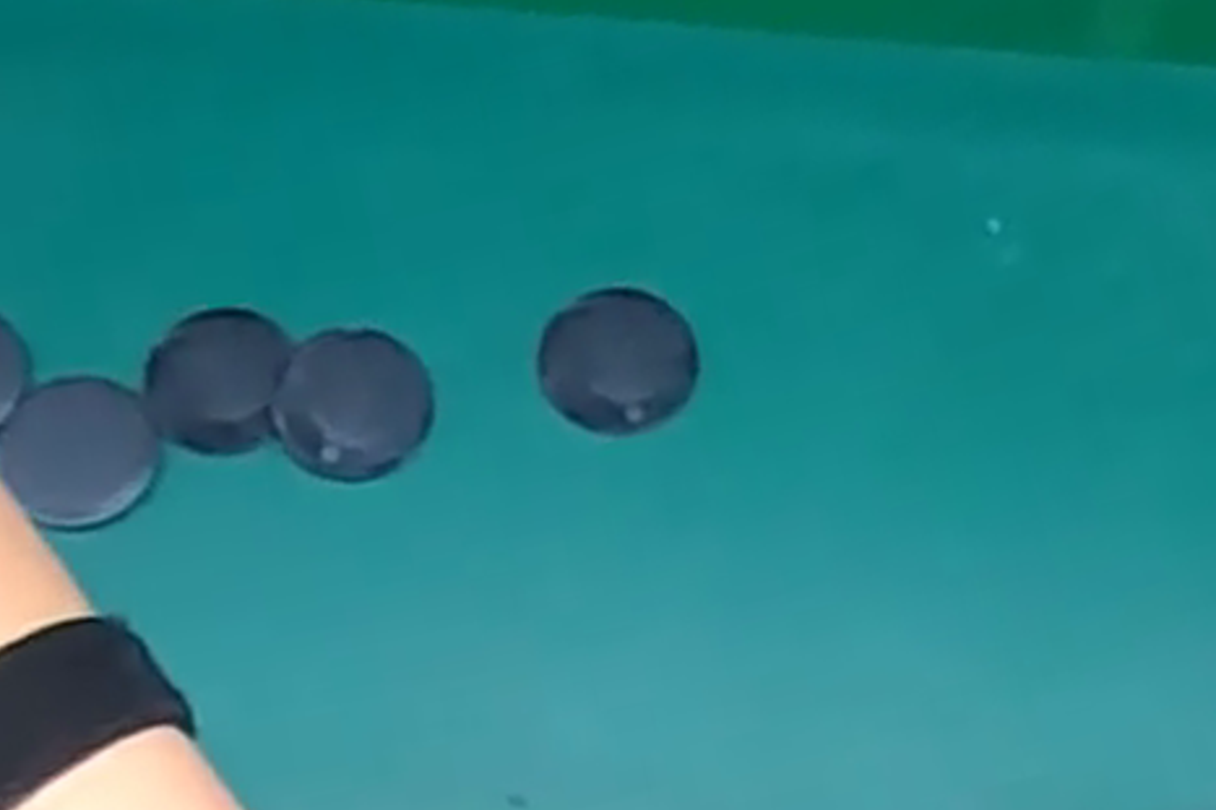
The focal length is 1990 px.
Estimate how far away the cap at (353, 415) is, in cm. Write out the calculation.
Endpoints: (273, 405), (434, 405)
Real size ≈ 5.2 cm
Apparent size = 434 − 273 = 161 px
Depth = focal length × real size / apparent size = 1990 × 5.2 / 161 = 64.3 cm
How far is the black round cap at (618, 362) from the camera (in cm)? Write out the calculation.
Endpoints: (536, 362), (700, 362)
Real size ≈ 5.4 cm
Apparent size = 700 − 536 = 164 px
Depth = focal length × real size / apparent size = 1990 × 5.4 / 164 = 65.5 cm
